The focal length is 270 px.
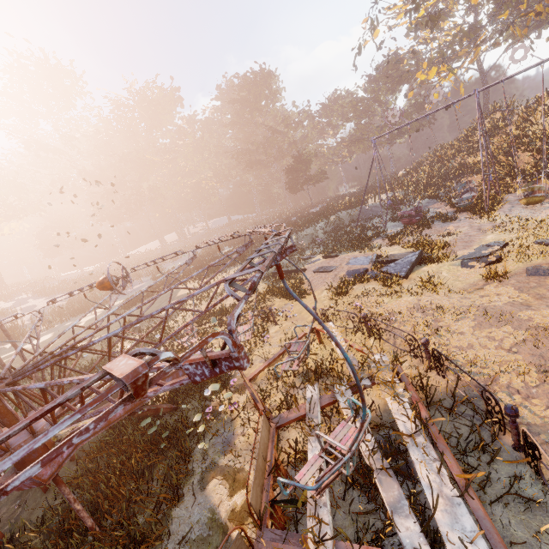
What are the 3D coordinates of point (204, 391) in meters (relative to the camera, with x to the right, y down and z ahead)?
(-1.93, 3.23, 7.58)

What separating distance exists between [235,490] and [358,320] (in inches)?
216

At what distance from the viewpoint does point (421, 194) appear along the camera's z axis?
80.2 ft

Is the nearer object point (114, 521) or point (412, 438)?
point (412, 438)

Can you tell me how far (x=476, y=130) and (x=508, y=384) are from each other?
102ft

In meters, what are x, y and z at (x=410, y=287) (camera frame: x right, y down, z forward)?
(4.98, 0.49, 10.06)

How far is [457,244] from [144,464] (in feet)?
46.0

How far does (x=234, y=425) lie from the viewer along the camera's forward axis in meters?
6.43

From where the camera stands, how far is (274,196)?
64.3 meters

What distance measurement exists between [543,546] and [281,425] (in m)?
3.46

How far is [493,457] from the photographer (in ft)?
12.1

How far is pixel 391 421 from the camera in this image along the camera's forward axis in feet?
17.0

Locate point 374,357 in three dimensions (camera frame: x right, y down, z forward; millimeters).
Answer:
(1961, 1624, 5387)

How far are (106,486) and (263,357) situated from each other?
4.73m

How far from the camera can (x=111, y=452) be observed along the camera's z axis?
6527mm

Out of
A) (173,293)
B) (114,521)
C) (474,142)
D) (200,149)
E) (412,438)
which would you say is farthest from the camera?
(200,149)

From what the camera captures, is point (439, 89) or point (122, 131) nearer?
point (439, 89)

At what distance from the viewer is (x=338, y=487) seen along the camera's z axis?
434 cm

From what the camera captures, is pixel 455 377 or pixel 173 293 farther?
pixel 173 293

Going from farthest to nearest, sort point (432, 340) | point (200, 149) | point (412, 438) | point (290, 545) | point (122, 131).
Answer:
point (200, 149) > point (122, 131) > point (432, 340) > point (412, 438) > point (290, 545)

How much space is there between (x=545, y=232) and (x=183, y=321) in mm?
16392

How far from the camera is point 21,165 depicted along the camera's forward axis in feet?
155

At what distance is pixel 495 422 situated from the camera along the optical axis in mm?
4223
